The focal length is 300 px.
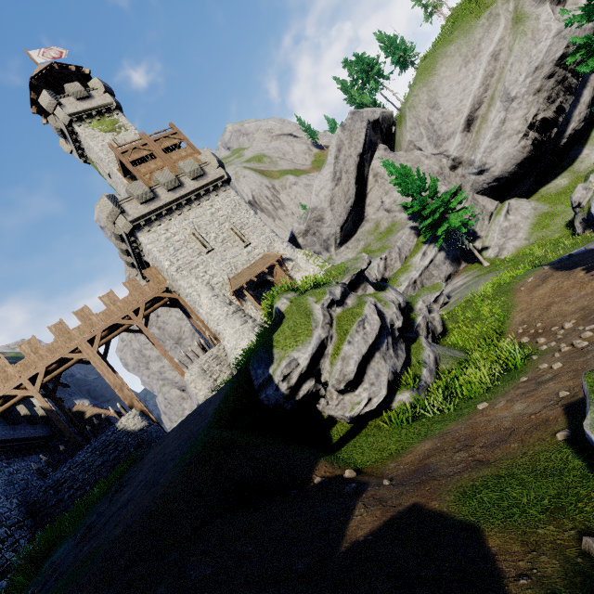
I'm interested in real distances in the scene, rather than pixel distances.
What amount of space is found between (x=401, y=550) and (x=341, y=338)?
6.59 m

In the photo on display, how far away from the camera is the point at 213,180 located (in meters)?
27.8

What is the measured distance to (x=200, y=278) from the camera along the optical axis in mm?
24375

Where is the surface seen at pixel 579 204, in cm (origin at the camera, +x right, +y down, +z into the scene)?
(2248, -735, 2362)

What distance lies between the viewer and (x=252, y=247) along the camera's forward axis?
26953 mm

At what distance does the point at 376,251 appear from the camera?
31.2 metres

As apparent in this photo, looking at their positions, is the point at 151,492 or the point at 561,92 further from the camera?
the point at 561,92

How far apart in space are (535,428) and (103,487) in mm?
19716

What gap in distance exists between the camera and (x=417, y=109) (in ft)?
110

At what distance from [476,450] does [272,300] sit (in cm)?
1025

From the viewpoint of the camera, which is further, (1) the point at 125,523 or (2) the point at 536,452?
(1) the point at 125,523

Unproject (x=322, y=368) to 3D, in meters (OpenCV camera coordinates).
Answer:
(0.85, 2.37, 9.91)

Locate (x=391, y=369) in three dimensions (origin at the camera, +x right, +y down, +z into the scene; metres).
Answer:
(3.28, 2.54, 10.34)

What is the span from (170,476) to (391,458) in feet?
20.3

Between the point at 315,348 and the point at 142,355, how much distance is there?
78422 mm

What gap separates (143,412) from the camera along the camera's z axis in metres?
22.4

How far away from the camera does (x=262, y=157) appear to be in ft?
214

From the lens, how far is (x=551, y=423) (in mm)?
5547

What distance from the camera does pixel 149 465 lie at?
12.6 meters

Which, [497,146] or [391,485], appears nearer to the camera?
[391,485]

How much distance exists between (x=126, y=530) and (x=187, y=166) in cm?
2701

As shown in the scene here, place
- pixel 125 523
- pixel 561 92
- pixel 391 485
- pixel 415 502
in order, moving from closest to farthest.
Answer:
1. pixel 415 502
2. pixel 391 485
3. pixel 125 523
4. pixel 561 92

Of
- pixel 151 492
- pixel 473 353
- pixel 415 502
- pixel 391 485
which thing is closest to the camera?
pixel 415 502
